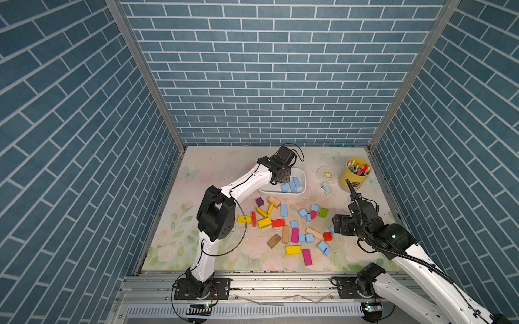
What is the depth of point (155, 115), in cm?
99.8
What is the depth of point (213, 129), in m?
1.169
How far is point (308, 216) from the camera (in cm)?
92.1
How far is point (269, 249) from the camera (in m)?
0.850
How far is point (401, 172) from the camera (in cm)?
101.2
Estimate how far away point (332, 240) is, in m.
0.871
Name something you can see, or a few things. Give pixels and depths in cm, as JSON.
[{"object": "blue long block", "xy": [297, 184], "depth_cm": 105.4}, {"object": "tan wooden block", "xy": [272, 200], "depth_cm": 97.7}, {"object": "blue upright long block", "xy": [283, 207], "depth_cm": 96.7}, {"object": "brown grained wooden block", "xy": [272, 243], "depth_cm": 85.1}, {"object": "aluminium mounting rail", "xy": [135, 288], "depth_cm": 76.7}, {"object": "tan slanted wooden block", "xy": [317, 234], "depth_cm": 87.9}]
